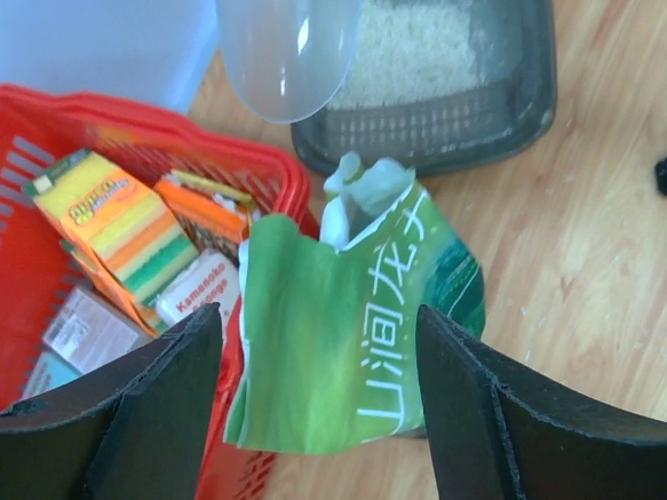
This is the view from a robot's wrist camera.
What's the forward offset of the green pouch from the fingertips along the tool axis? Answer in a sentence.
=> Only counting the approach direction, the green pouch is forward of the fingertip plane by 98 mm.
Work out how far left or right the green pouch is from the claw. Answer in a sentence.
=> The side offset from the fingertips to the green pouch works out to 9 mm right.
